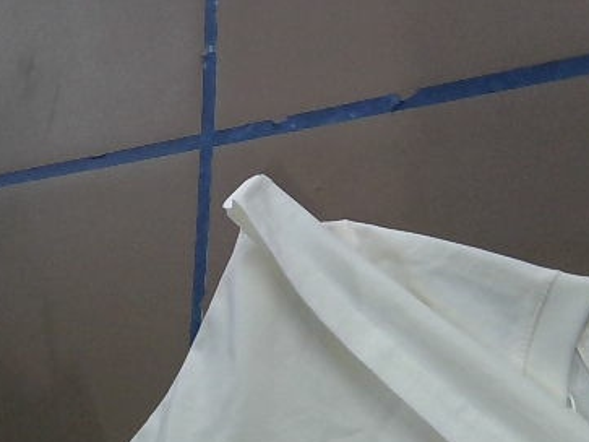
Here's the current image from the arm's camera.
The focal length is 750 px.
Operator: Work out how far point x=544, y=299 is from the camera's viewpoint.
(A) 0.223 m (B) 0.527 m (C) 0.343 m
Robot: (C) 0.343 m
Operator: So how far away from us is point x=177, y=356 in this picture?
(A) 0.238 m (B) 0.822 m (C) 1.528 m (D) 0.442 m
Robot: (D) 0.442 m
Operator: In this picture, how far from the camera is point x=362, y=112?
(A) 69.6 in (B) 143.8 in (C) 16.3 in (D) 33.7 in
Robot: (C) 16.3 in
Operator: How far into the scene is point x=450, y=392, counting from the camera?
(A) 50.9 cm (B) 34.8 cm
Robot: (B) 34.8 cm
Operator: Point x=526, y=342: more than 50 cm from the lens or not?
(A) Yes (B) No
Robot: (B) No
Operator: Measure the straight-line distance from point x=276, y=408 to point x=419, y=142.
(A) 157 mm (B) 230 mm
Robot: (A) 157 mm
